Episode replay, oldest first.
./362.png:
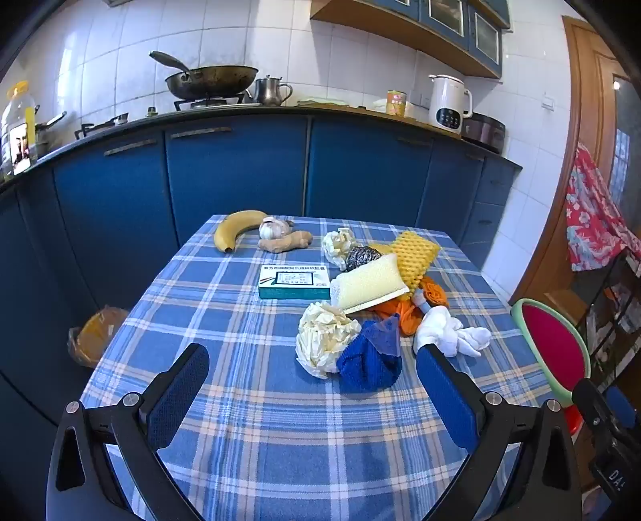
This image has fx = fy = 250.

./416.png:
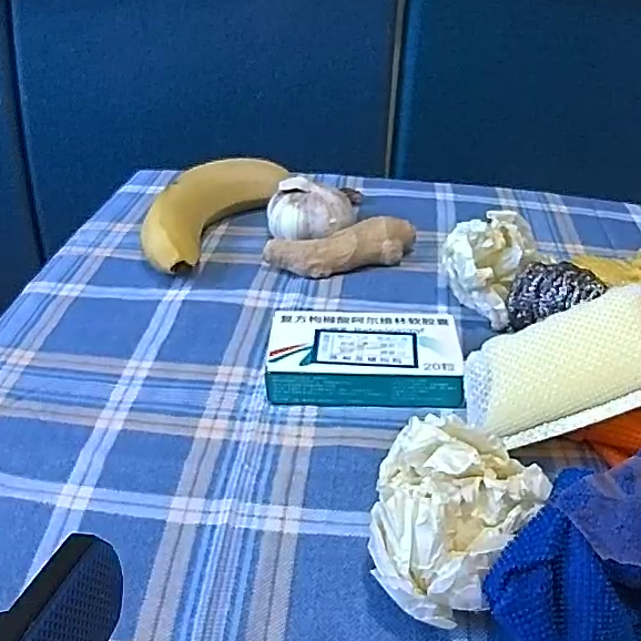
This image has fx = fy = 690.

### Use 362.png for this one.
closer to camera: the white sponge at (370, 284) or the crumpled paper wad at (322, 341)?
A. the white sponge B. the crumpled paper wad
B

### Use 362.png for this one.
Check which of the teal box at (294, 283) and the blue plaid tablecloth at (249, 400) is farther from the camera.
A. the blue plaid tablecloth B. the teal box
B

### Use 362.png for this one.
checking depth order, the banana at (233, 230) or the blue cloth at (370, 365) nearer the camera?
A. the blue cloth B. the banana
A

